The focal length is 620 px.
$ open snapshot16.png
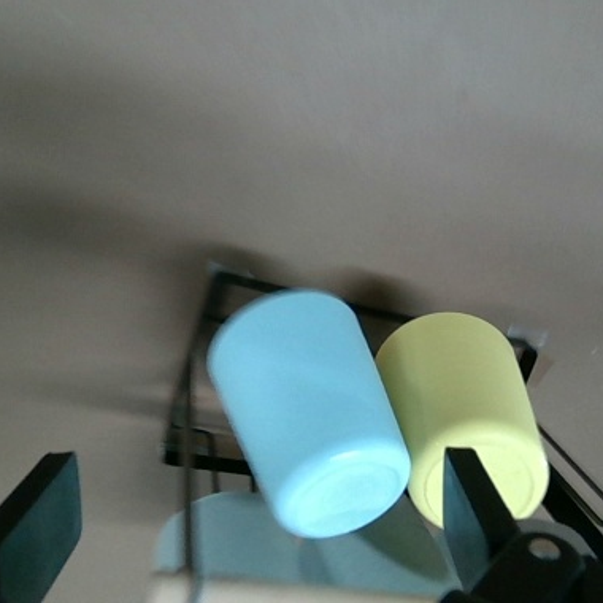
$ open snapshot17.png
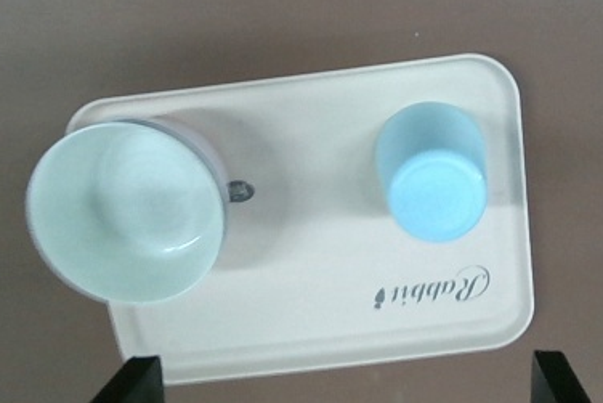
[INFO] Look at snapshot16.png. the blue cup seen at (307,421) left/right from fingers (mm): right by 12
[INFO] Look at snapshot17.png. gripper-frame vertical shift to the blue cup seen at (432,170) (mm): up by 23
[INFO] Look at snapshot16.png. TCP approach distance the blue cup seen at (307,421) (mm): 84
